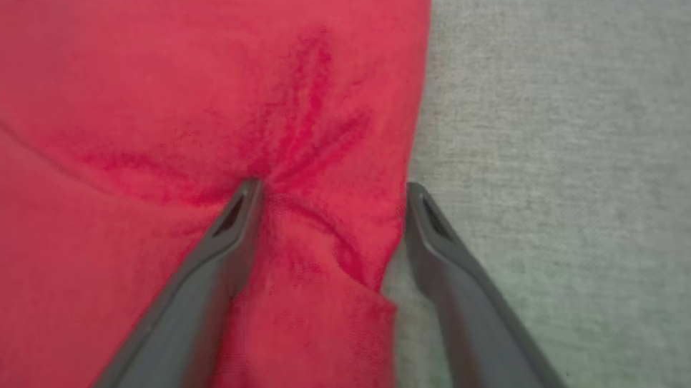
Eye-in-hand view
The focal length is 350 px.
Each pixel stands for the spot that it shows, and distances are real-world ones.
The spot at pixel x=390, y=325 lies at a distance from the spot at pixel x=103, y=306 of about 2.9 inches.
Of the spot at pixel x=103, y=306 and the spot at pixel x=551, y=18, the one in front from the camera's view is the spot at pixel x=103, y=306.
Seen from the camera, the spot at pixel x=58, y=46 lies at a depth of 4.5 inches.
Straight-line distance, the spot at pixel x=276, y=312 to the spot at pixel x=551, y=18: 5.1 inches.
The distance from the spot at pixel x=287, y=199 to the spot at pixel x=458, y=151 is 2.0 inches.
